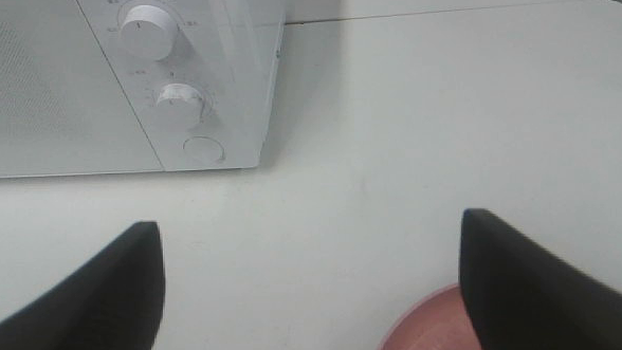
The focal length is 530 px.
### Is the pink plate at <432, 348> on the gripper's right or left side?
right

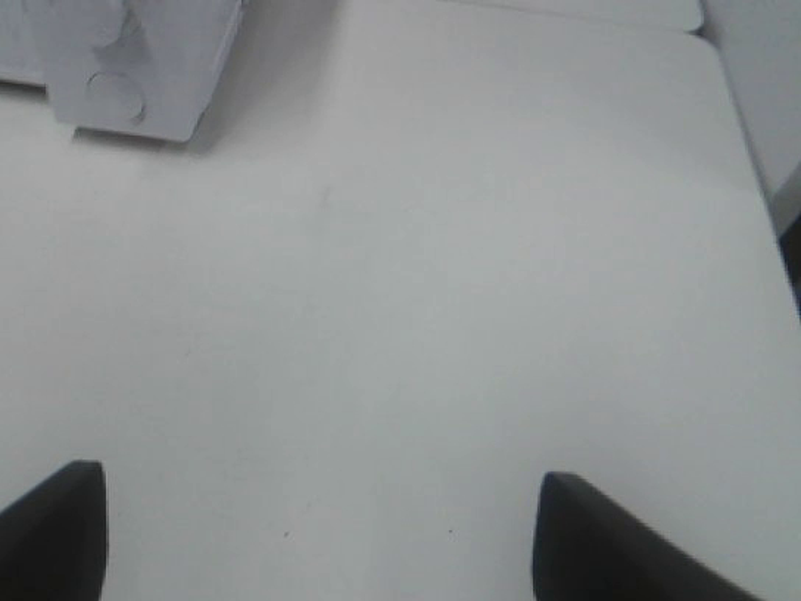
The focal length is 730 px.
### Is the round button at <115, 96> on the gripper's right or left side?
left

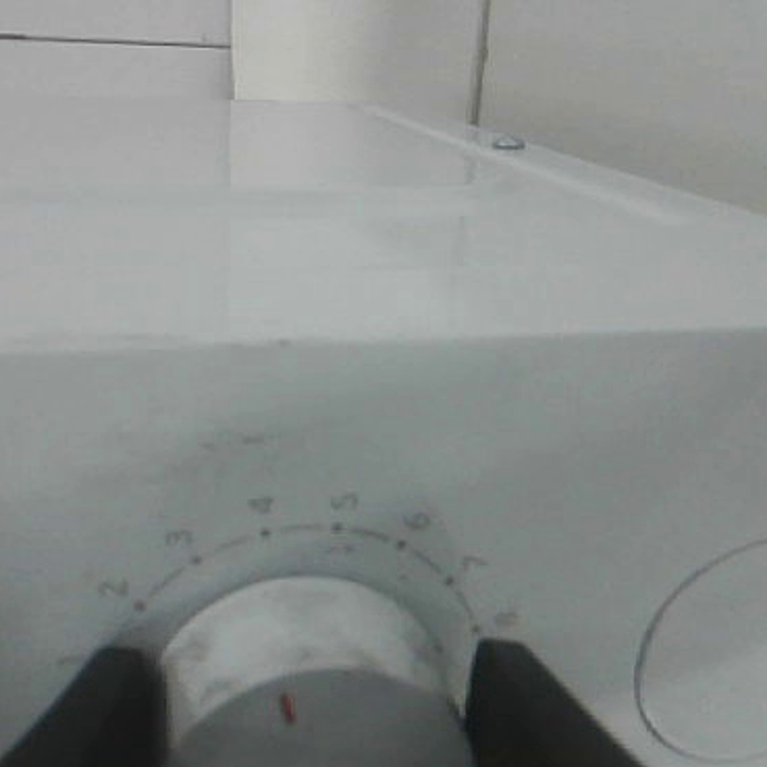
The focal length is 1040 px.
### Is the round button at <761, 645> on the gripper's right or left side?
right

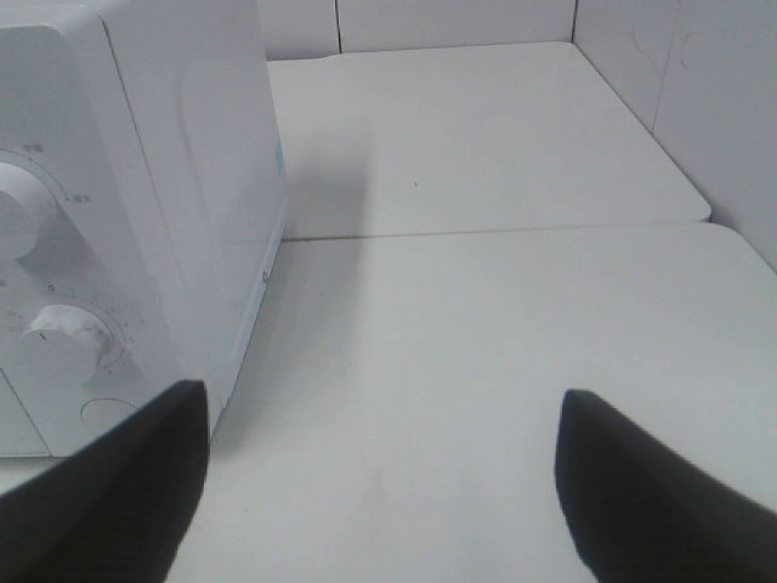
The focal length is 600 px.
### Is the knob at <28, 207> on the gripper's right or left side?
left

